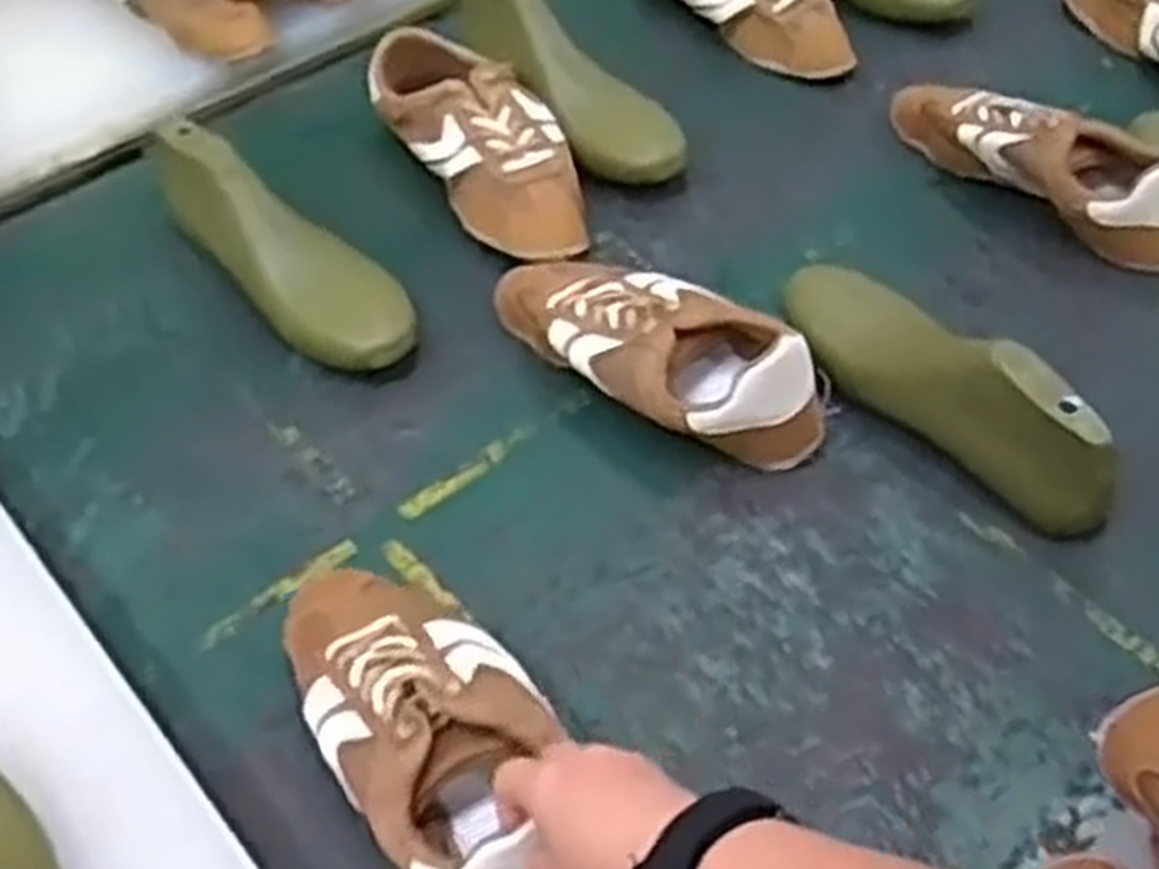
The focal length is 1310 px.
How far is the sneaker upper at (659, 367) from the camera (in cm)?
84.1
